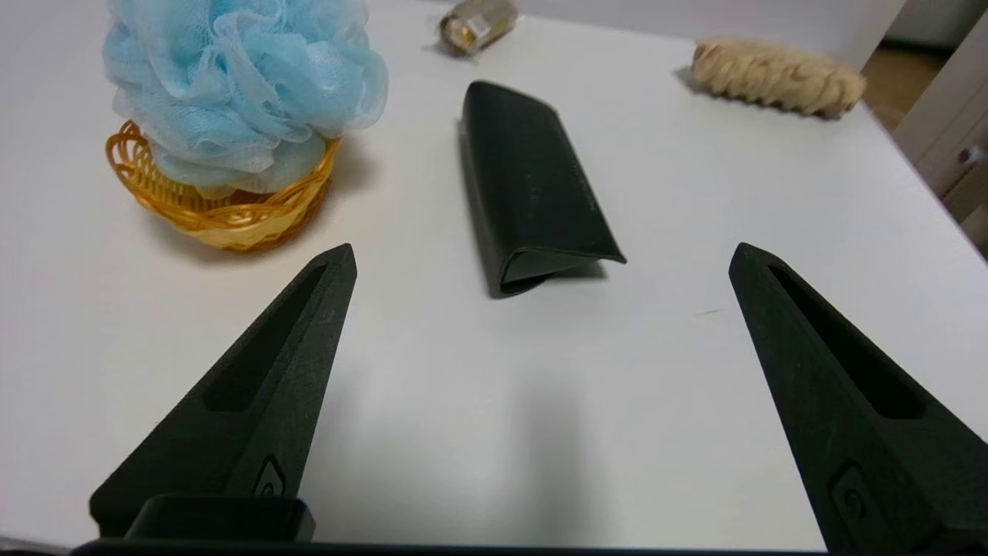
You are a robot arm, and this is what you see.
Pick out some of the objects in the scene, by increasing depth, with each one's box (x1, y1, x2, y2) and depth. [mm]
blue mesh bath sponge: [103, 0, 387, 193], 226 mm
yellow wicker basket: [106, 121, 340, 252], 243 mm

